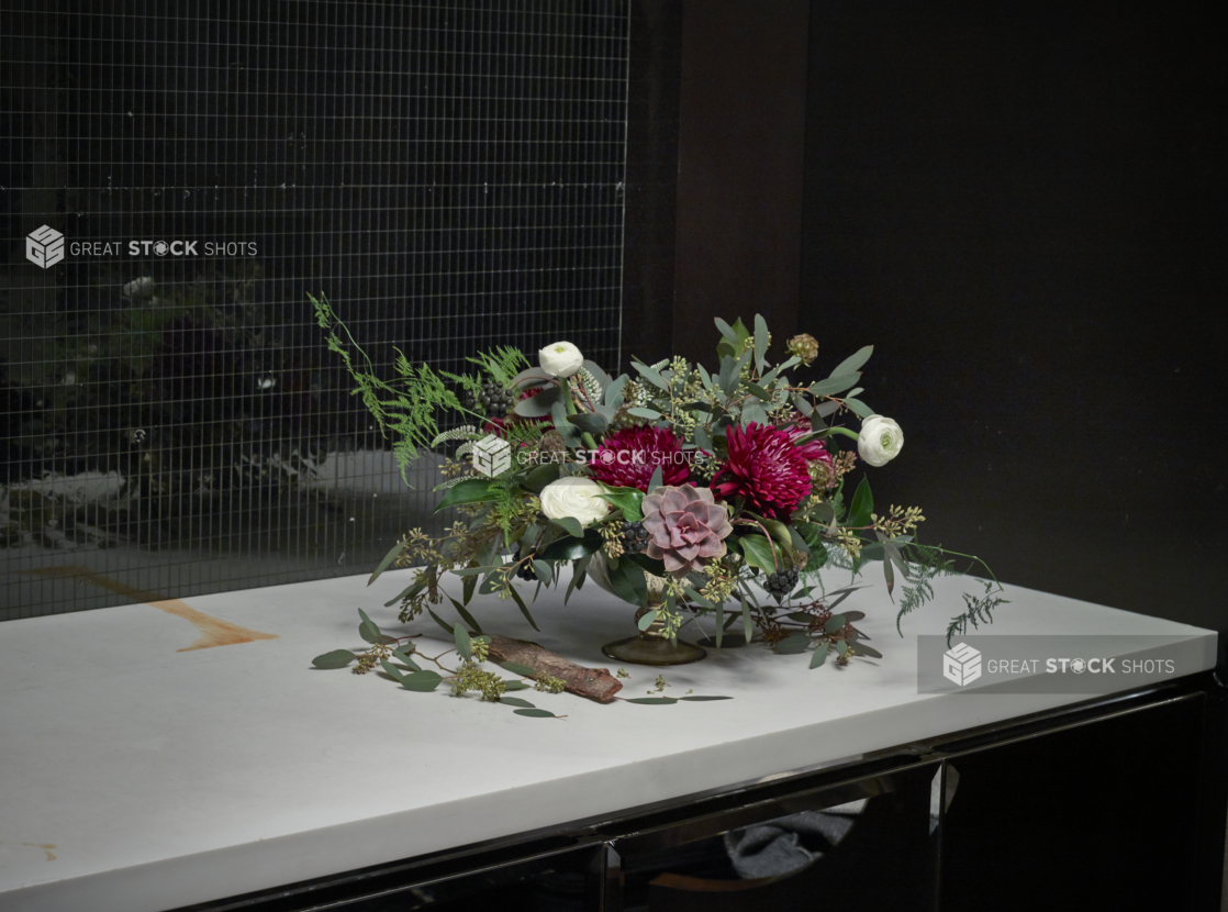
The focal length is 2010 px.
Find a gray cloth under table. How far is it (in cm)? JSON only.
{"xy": [790, 840], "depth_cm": 162.7}
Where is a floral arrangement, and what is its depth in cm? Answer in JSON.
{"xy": [661, 489], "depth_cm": 164.5}
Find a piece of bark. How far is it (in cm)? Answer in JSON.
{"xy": [557, 667], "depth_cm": 170.1}
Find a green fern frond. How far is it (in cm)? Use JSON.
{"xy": [393, 400], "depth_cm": 209.0}
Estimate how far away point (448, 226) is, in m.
2.109
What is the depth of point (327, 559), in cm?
208.5
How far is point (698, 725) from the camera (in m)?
1.612
